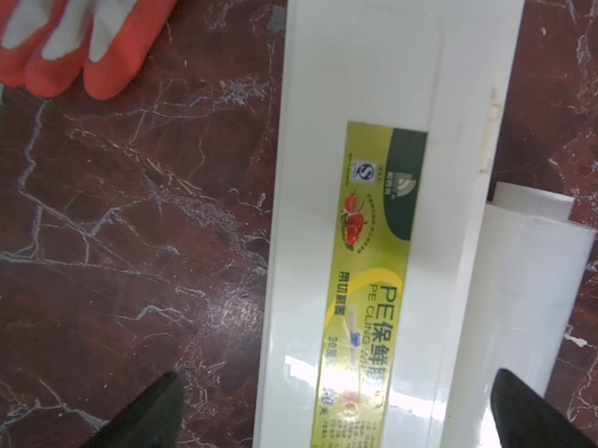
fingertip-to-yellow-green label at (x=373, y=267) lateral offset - 1.5 cm to the right
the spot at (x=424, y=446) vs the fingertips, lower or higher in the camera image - lower
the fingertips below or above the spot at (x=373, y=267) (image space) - below
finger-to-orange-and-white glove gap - 20.5 cm
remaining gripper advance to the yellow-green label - 3.6 cm
